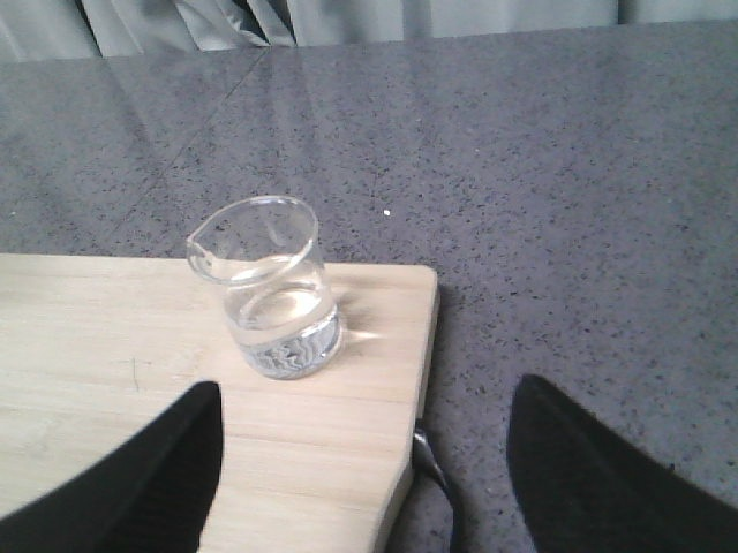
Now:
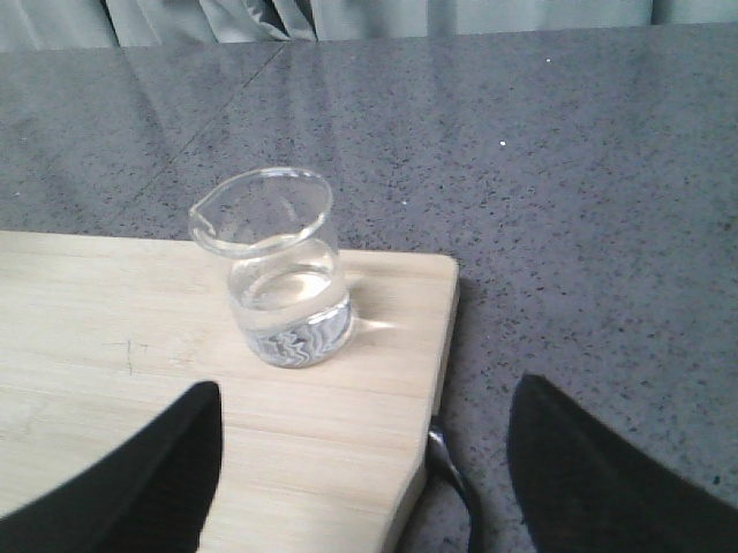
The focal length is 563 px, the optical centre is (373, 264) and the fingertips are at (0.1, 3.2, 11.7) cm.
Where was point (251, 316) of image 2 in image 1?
[248, 334]
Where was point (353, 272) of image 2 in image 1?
[340, 285]
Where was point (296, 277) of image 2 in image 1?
[288, 295]
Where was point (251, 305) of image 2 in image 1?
[248, 326]
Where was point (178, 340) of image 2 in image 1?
[179, 356]
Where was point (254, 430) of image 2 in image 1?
[253, 439]
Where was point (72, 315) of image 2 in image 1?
[77, 335]
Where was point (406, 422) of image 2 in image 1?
[393, 426]
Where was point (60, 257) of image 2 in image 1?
[60, 278]
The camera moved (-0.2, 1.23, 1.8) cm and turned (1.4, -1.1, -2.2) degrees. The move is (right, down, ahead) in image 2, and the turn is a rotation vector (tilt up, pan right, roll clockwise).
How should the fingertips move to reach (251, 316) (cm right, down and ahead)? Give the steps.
In image 1: (248, 334)
Lens distortion: small
Without the rotation = (248, 334) rotated by (-1.4, 1.1, 2.2) degrees = (256, 343)
Shift in y = 343 − 316 = 27 px
Pixels from centre = 343 − 264 = 79 px
Depth = (focal length × move down − pixels from centre × move ahead) / shift = (563 × 1.23 − 79 × 1.8) / 27 = (692.49 − 142.2) / 27 = 550.29 / 27 = 20.4 cm
Right of the camera = (x − centre x) × depth / focal length = (251 − 373) × 20.4 / 563 = -4.4 cm
Down from the camera = (y − centre y) × depth / focal length = (316 − 264) × 20.4 / 563 = 1.9 cm
From the fingertips = (right, down, depth) − fingertips = (-4.4, 1.9, 20.4) − (0.1, 3.2, 11.7) = (-4.5, -1.3, 8.7) cm
Would closing now pinch that exact spot? no
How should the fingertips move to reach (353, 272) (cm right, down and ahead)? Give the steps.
In image 1: (340, 285)
Lens distortion: small
Without the rotation = (340, 285) rotated by (-1.4, 1.1, 2.2) degrees = (350, 298)
Shift in y = 298 − 272 = 26 px
Pixels from centre = 298 − 264 = 34 px
Depth = (focal length × move down − pixels from centre × move ahead) / shift = (563 × 1.23 − 34 × 1.8) / 26 = (692.49 − 61.2) / 26 = 631.29 / 26 = 24.3 cm
Right of the camera = (x − centre x) × depth / focal length = (353 − 373) × 24.3 / 563 = -0.9 cm
Down from the camera = (y − centre y) × depth / focal length = (272 − 264) × 24.3 / 563 = 0.3 cm
From the fingertips = (right, down, depth) − fingertips = (-0.9, 0.3, 24.3) − (0.1, 3.2, 11.7) = (-1.0, -2.9, 12.6) cm
Would closing now pinch that exact spot? no
